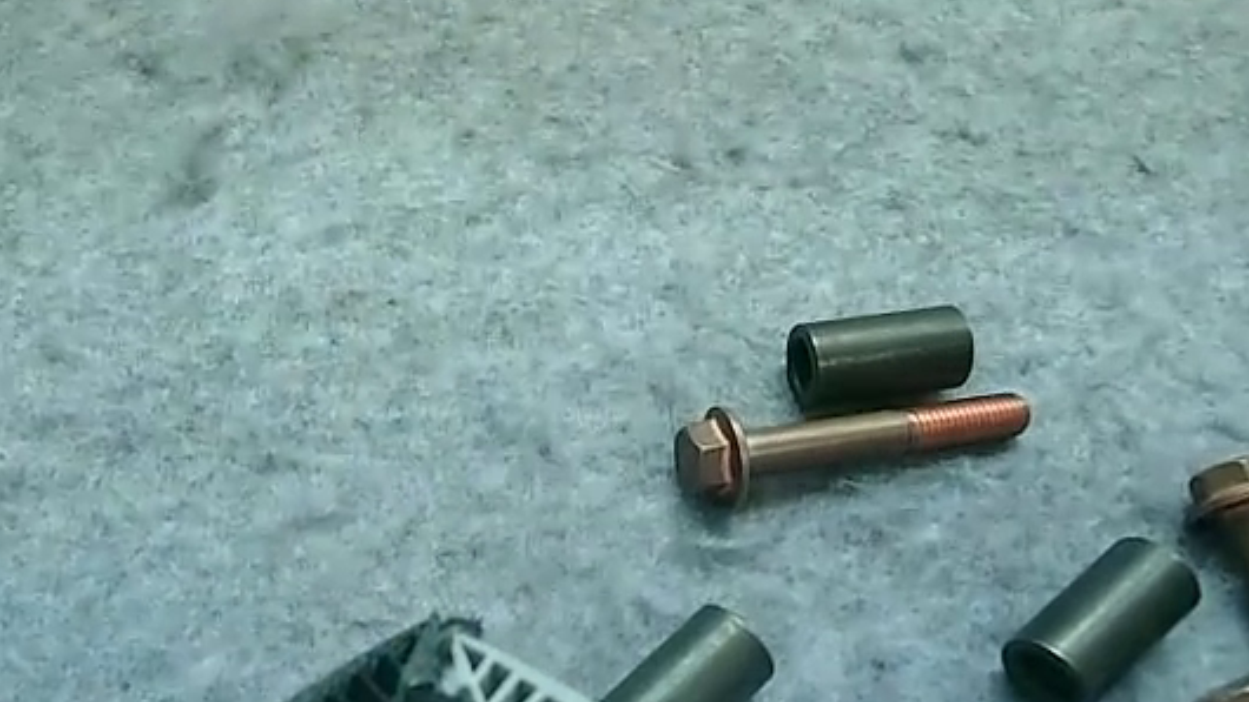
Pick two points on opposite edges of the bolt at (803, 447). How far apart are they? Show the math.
Physical span ≈ 7.5 cm
Opposite edges: (676, 459), (1026, 427)
Span in the image = √((1026 − 676)² + (459 − 427)²) = 351 px
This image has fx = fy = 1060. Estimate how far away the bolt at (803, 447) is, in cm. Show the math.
Distance = focal length × physical span / span in the image = 1060 × 7.5 / 351 = 22.6 cm
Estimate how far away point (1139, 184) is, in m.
0.260
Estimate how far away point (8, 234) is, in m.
0.252
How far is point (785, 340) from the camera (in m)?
0.239
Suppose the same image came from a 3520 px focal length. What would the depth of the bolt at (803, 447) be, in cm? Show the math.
Distance = focal length × physical span / span in the image = 3520 × 7.5 / 351 = 75.2 cm
